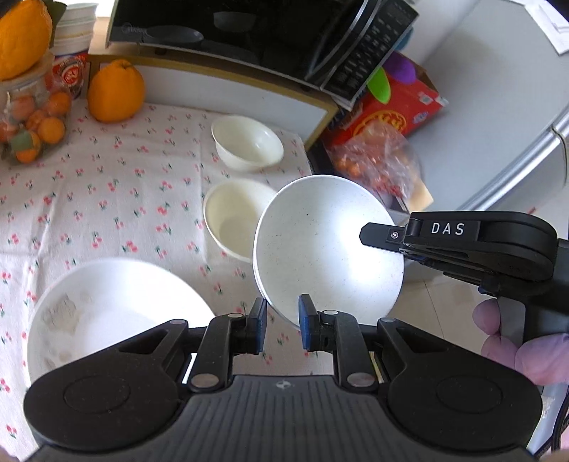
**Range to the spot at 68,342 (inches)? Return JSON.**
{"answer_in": 6}

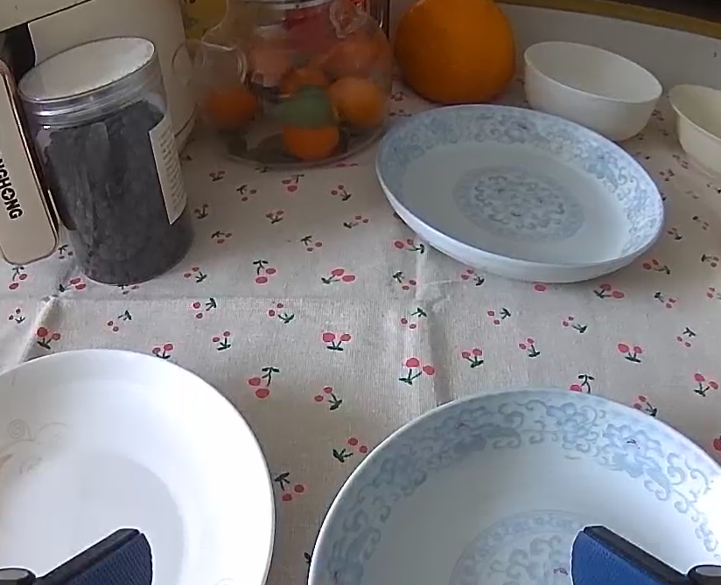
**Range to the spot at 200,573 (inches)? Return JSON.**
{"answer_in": 9}

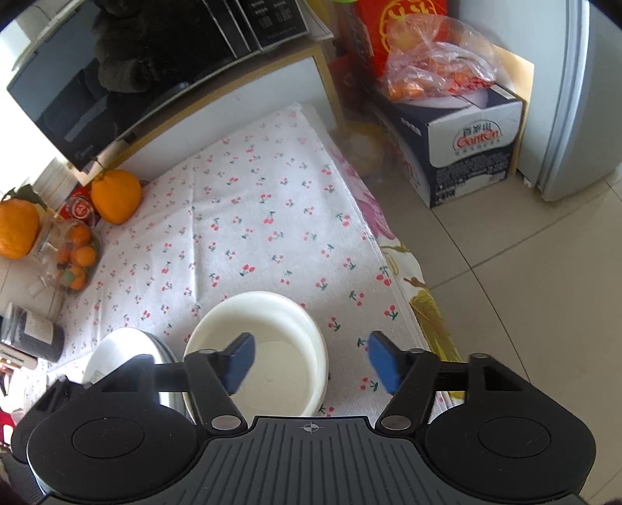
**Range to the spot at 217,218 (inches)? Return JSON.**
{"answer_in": 14}

